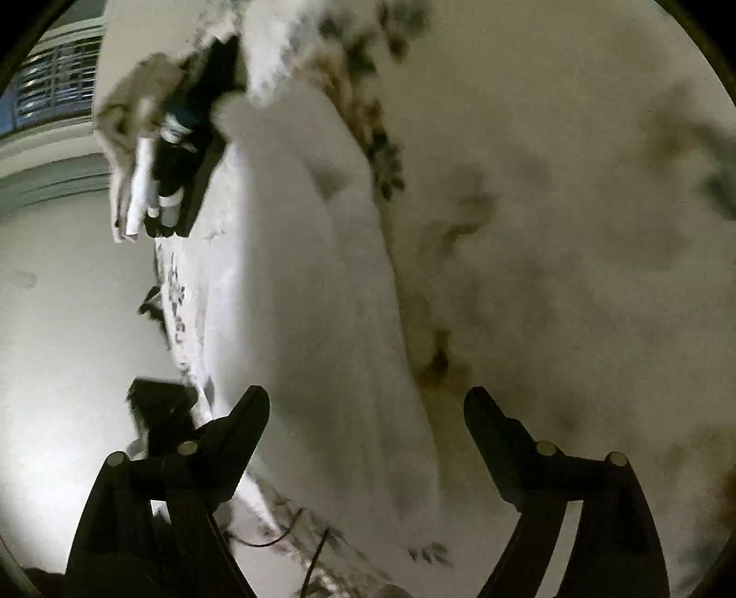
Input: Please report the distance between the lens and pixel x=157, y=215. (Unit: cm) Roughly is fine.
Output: Approximately 33 centimeters.
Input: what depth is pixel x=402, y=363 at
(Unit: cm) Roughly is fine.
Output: Approximately 15 centimeters.
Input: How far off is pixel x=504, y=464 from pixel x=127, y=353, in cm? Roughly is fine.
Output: Approximately 228 centimeters.
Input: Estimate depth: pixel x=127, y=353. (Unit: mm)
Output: Approximately 1493 millimeters.
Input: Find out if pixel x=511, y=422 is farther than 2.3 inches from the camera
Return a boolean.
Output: True
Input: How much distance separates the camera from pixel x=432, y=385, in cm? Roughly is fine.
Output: Approximately 14 centimeters.
